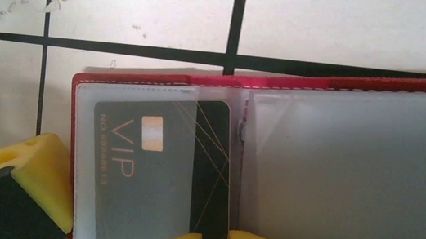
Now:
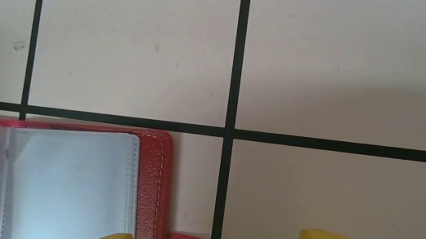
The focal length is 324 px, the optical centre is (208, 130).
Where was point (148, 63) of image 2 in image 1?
out of view
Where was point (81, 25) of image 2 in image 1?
out of view
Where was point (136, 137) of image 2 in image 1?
out of view
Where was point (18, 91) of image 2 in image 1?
[221, 33]
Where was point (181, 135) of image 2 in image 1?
out of view
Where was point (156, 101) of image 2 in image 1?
out of view
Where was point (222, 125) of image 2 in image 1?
out of view
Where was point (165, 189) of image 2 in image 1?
out of view
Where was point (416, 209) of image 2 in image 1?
out of view
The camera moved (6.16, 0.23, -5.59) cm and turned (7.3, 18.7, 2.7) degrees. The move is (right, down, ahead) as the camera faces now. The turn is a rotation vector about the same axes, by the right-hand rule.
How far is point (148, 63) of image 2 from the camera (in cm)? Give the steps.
Match in image 1: out of view, so can't triangulate
Depth by eye ≈ 13.8 cm
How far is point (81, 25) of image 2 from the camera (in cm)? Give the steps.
Match in image 1: out of view, so can't triangulate
Depth by eye ≈ 14.7 cm
